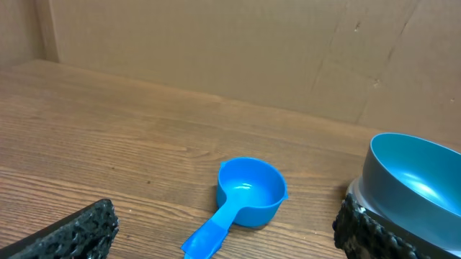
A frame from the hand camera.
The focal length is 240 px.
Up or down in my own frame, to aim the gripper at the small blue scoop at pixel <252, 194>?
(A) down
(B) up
A
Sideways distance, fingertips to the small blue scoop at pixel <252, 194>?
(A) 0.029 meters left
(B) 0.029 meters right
B
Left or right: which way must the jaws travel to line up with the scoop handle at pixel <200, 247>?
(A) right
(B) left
B
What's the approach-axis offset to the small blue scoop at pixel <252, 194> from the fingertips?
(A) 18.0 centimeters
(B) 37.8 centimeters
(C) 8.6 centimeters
A
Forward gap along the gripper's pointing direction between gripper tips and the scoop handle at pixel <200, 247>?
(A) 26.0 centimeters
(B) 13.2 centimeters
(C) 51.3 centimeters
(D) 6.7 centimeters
D
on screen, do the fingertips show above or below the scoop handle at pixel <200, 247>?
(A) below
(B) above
B
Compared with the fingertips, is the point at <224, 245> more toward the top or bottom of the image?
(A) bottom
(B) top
A
